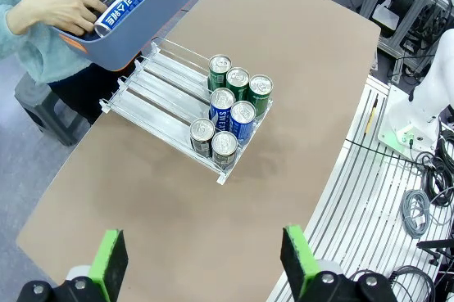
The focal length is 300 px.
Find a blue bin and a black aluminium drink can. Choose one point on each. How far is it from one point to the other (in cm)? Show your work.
Blue bin: pixel (106, 52), depth: about 51.6 cm
Black aluminium drink can: pixel (202, 127), depth: about 60.2 cm
Difference in the image plane: about 22.6 cm
Depth difference = 60.2 - 51.6 = 8.6 cm
Total distance = sqrt(difference in the image plane^2 + depth difference^2) = sqrt(22.6^2 + 8.6^2) = 24.2 cm
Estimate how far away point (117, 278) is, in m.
0.122
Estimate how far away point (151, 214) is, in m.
0.664
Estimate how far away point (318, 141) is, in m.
0.715
